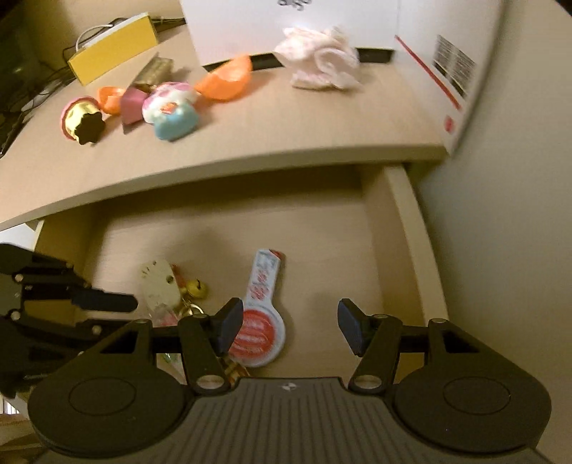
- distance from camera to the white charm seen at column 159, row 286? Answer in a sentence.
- The photo places the white charm seen at column 159, row 286 at a depth of 23.7 cm.
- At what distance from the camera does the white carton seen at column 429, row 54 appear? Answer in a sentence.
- The camera is separated from the white carton seen at column 429, row 54 by 13.8 cm.
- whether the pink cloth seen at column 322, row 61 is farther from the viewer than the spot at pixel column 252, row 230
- no
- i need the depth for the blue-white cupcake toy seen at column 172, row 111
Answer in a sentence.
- Along the camera's viewing axis, the blue-white cupcake toy seen at column 172, row 111 is 16.6 cm out.
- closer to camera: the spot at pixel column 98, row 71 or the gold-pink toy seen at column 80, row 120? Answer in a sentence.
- The nearer to the camera, of the spot at pixel column 98, row 71 and the gold-pink toy seen at column 80, row 120, is the gold-pink toy seen at column 80, row 120.
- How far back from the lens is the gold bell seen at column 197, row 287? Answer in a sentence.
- The gold bell seen at column 197, row 287 sits 23.1 cm from the camera.
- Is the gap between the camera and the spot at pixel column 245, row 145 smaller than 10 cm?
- no
